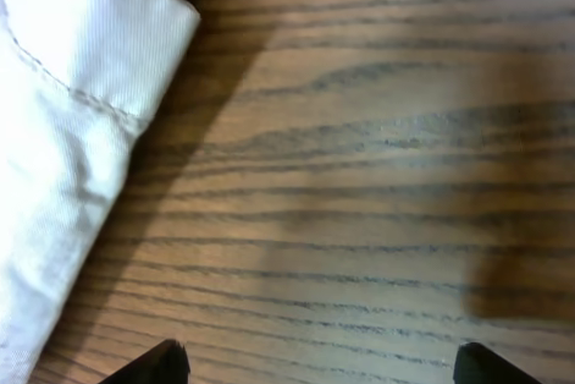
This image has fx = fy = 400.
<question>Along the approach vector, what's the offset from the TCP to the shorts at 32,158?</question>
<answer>41 mm</answer>
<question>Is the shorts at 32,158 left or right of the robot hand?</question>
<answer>left</answer>
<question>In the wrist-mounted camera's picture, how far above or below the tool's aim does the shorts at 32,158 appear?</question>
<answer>39 mm up</answer>
